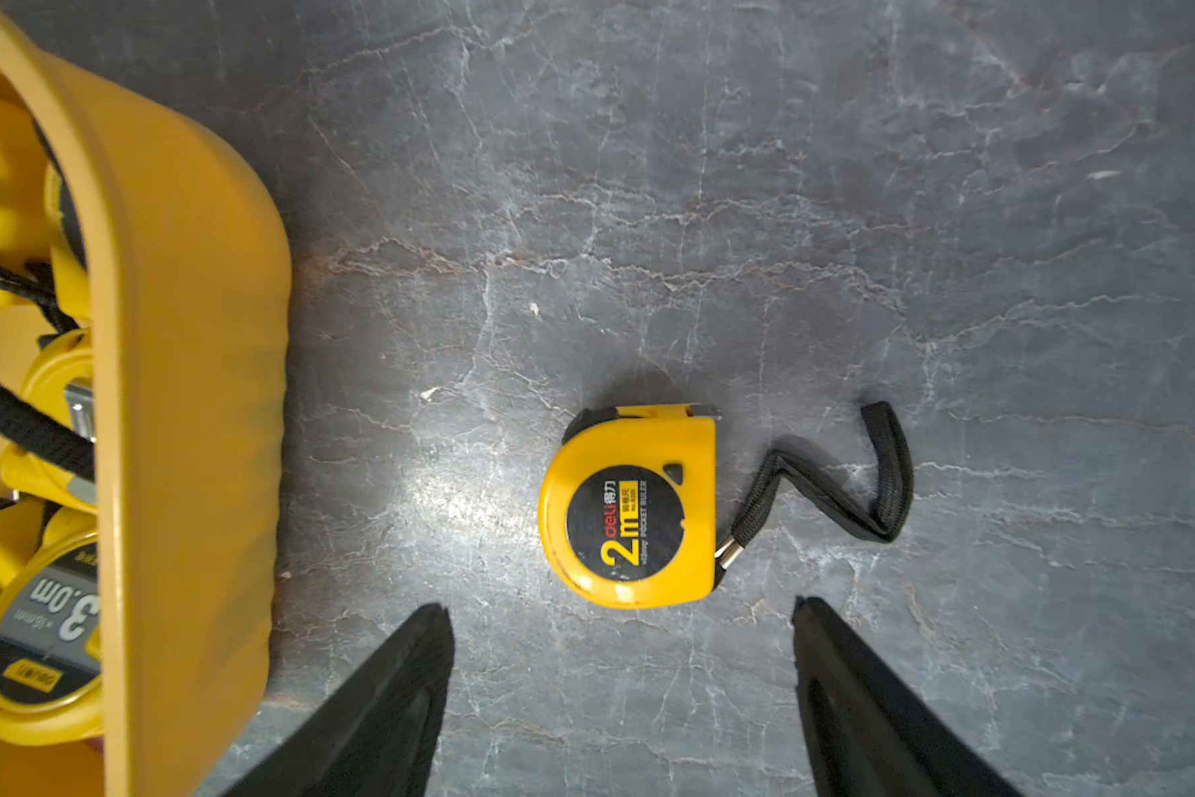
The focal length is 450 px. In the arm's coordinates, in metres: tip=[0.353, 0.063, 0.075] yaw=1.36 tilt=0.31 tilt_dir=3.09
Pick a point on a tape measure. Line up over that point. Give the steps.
Tape measure: pixel (629, 484)
Where the gripper would land: (627, 542)
Offset right in the image ≈ -0.001 m
Offset up in the image ≈ 0.017 m
Image right, in the arm's axes = (cos(yaw), sin(yaw)) = (cos(1.36), sin(1.36)) = (0.209, 0.978)
Image up, in the arm's axes = (-sin(yaw), cos(yaw)) = (-0.978, 0.209)
Move = offset right * image right + offset up * image up = -0.001 * (0.209, 0.978) + 0.017 * (-0.978, 0.209) = (-0.017, 0.003) m
New position = tip + move = (0.353, 0.063) + (-0.017, 0.003) = (0.336, 0.066) m
Length of the move = sqrt((-0.017)^2 + 0.003^2) = 0.017 m
Lined up before moving (within 0.02 m)? 0.017 < 0.02, so yes
